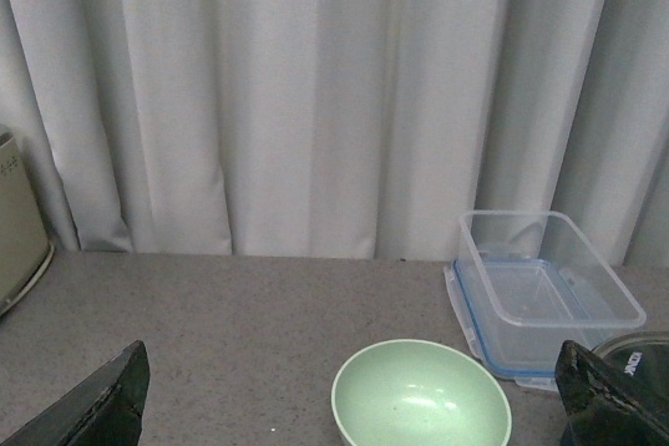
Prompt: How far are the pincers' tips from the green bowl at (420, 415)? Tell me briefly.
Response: Close to 365 millimeters.

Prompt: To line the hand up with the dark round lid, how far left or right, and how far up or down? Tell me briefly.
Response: Move 282 millimeters to the right and 215 millimeters down.

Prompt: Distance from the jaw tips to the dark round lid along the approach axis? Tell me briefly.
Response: Still 216 millimeters.

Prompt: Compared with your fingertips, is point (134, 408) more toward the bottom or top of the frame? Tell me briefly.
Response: Point (134, 408) is nearer the bottom of the frame than the fingertips.

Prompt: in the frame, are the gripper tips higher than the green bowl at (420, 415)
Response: Yes.

